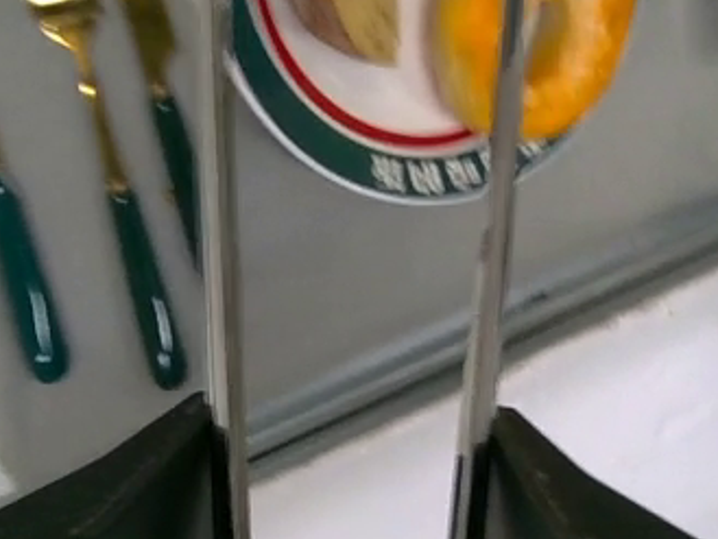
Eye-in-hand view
**Question:** Give the 3D distance separating the spot at (70,289) and the spot at (147,319). Give it in mm. Reply in plain English.
**Answer:** They're about 31 millimetres apart.

**Question:** Along the viewing direction, how far away is the spot at (522,173)? Give it in mm. Reply in plain English.
**Answer:** I'd say 391 millimetres.

**Question:** Tell me the distance from the camera to the spot at (70,289). Give it in mm. Reply in plain English.
**Answer:** Around 325 millimetres.

**Question:** How far away from the viewer does the spot at (204,25) sit? Give it in mm. Reply in plain English.
**Answer:** Somewhere near 314 millimetres.

**Question:** Along the viewing direction, how far away is the spot at (147,319)? Give it in mm. Reply in plain English.
**Answer:** Estimated at 339 millimetres.

**Question:** the depth at the spot at (46,221)? Give it in mm. Reply in plain English.
**Answer:** About 315 millimetres from the camera.

**Question:** What depth would a depth sensor at the camera report for the spot at (387,188)? Give it in mm. Reply in plain English.
**Answer:** I'd say 354 millimetres.

**Question:** depth from camera for the spot at (182,330)
Give it in mm. Reply in plain English.
**Answer:** 348 millimetres from the camera.

